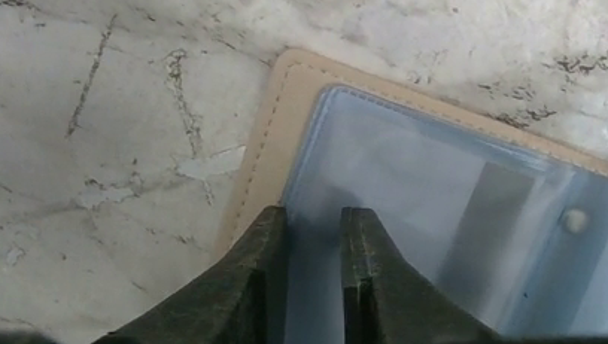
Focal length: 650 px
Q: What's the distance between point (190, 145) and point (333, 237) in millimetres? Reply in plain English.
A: About 41mm, straight-line.
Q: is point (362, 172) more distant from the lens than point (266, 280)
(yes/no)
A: Yes
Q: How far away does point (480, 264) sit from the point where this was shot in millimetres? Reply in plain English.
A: The depth is 158mm.
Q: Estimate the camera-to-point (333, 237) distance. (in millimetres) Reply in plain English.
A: Around 160mm.
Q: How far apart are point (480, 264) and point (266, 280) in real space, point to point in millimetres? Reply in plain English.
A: I get 77mm.
